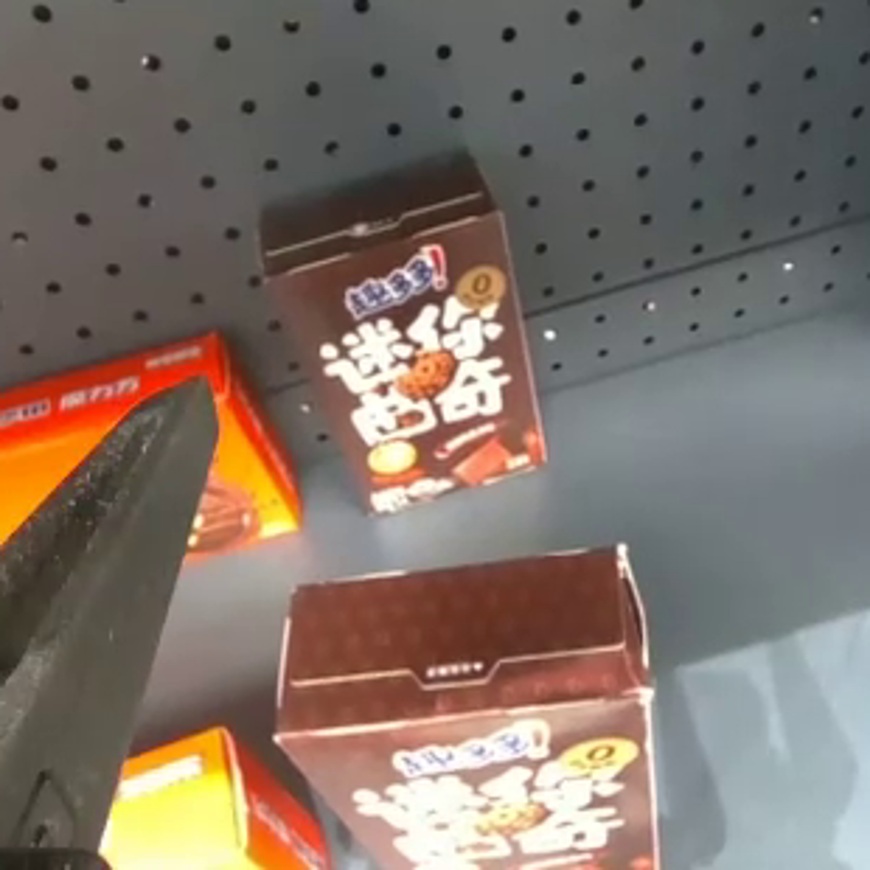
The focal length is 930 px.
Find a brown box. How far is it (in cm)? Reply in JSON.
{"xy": [472, 719], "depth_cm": 21.3}
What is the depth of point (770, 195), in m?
0.43
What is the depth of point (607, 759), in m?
0.24
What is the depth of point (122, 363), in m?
0.40
